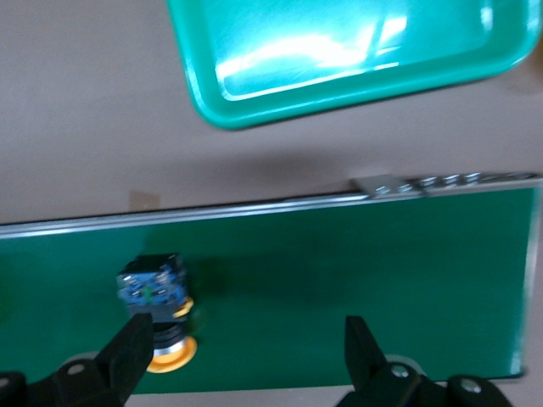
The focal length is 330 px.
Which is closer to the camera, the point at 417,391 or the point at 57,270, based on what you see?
the point at 417,391

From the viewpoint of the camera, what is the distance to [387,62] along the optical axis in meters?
0.26

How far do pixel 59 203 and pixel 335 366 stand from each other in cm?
28.4

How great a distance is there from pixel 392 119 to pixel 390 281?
0.428 feet

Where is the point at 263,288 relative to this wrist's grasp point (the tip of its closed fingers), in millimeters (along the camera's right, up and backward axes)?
(3, -1, -73)

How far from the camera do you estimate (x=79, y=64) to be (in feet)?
0.89

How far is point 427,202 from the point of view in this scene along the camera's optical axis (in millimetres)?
215

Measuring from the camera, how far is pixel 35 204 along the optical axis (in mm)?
307

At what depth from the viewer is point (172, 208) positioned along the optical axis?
0.30 metres

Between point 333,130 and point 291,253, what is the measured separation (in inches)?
4.43

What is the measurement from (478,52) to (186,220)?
0.25 m

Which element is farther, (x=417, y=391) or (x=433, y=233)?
(x=433, y=233)

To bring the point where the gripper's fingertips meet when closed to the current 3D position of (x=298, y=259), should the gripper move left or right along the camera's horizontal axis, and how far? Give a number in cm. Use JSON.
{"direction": "right", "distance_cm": 2.8}

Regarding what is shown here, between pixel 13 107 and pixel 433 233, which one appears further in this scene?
pixel 13 107

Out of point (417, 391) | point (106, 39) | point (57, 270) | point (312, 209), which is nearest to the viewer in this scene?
point (417, 391)

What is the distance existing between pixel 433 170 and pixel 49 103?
13.18 inches

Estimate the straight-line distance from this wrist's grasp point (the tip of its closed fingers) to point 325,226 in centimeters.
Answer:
8.7

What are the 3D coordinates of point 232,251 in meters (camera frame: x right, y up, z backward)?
(-0.029, -0.033, -0.231)

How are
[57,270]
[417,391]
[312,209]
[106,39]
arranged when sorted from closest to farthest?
[417,391], [312,209], [57,270], [106,39]

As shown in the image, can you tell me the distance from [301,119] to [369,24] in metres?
0.09

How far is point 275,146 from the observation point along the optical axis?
0.28m

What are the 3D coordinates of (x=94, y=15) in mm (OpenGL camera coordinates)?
(-143, 151, -260)

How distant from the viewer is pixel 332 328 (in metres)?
0.24

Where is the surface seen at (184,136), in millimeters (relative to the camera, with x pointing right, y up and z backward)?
(-77, 58, -282)

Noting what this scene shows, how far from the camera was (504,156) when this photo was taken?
27.0cm

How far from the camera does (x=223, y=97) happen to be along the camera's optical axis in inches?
10.48

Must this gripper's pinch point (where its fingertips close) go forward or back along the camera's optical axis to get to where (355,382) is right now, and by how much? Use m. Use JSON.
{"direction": "back", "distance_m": 0.037}
